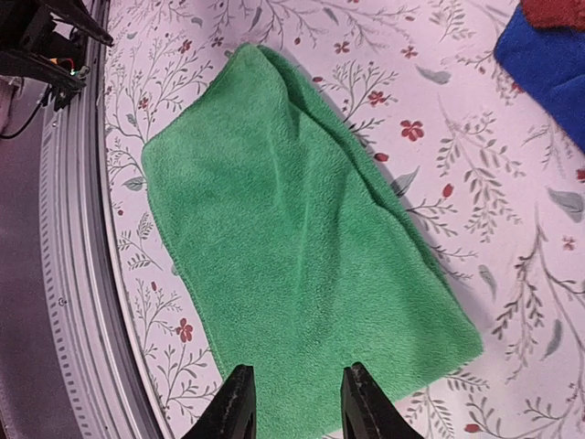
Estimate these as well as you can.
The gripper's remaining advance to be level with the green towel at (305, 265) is 3.8 in.
